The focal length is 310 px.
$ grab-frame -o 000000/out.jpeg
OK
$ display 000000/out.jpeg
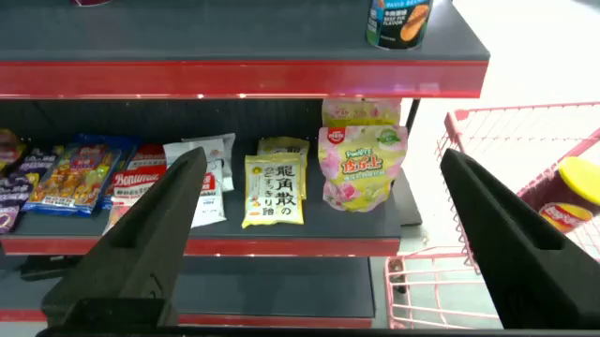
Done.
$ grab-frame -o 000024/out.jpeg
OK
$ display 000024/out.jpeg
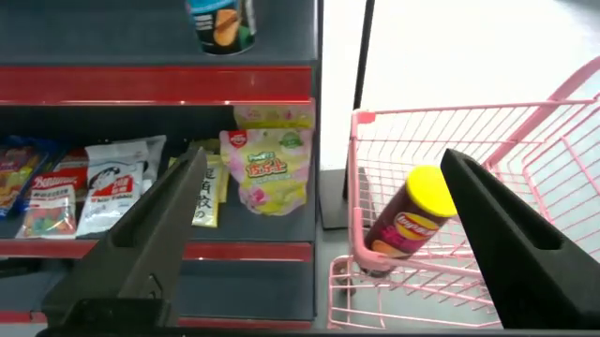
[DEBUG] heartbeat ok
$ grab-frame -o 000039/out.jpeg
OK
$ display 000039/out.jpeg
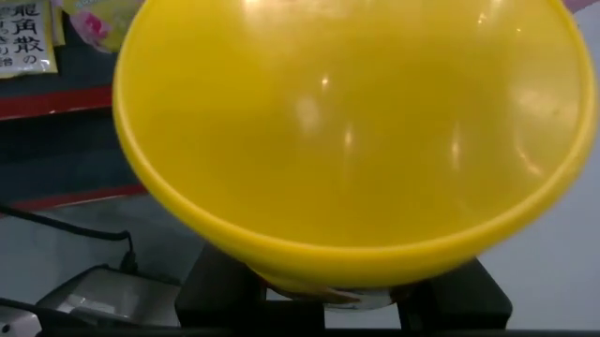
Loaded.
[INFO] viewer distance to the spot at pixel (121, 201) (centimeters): 99.0
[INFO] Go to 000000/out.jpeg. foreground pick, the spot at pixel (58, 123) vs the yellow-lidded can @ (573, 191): yellow-lidded can @ (573, 191)
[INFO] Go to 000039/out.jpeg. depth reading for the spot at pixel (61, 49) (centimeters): 58.8
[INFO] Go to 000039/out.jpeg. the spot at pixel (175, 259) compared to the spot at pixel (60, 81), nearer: spot at pixel (60, 81)
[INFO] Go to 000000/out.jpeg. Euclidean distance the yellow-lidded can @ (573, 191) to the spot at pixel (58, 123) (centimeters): 105.4
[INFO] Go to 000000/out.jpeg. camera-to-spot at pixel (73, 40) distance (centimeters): 36.8
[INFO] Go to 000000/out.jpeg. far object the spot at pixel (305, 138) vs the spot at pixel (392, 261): spot at pixel (392, 261)
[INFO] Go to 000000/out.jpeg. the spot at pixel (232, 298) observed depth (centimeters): 95.7
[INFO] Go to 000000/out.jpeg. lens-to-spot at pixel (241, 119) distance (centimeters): 78.4
